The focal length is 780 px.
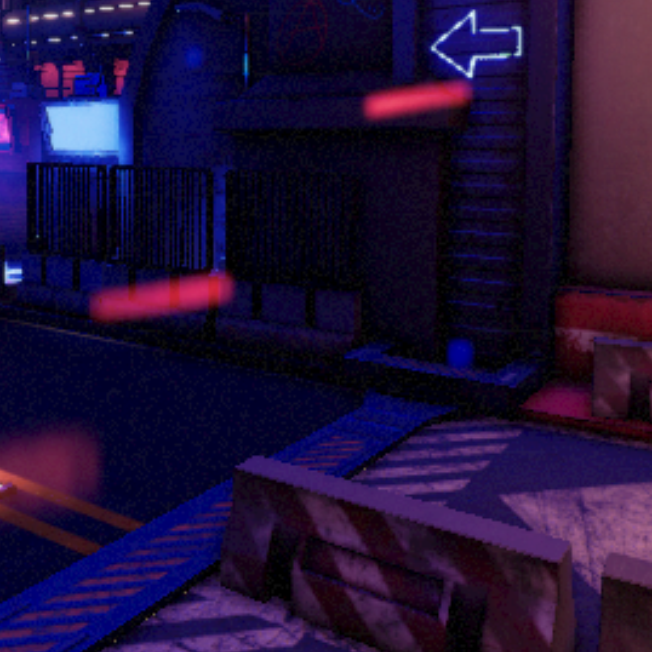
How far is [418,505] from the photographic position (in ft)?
18.7

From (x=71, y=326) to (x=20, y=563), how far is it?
8.27 metres

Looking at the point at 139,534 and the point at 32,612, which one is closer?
the point at 32,612

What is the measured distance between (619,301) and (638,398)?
165 cm

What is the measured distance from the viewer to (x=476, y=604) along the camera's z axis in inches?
210

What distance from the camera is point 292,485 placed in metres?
6.01

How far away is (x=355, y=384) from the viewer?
11.2 m

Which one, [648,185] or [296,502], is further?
[648,185]

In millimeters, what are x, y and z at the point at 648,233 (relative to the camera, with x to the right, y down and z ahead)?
(4547, -1376, 11010)

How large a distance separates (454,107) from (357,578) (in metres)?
7.16

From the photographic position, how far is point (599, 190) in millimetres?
11189

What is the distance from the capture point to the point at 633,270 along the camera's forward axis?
1121 cm

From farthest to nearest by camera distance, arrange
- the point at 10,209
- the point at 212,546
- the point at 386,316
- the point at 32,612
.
the point at 10,209, the point at 386,316, the point at 212,546, the point at 32,612

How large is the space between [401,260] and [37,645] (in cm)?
777

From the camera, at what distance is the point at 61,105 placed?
21.9 meters

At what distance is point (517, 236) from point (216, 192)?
28.5 ft

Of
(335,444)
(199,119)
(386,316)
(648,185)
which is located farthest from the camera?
(199,119)

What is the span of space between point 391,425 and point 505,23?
19.4ft

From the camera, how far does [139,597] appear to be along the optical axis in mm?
6018

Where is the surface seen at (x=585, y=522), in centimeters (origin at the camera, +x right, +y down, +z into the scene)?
(233, 168, 751)

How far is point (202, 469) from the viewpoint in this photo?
27.7ft

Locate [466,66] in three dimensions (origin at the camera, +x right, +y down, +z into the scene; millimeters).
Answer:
(2103, -3913, 11135)

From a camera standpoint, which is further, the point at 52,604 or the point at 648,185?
the point at 648,185
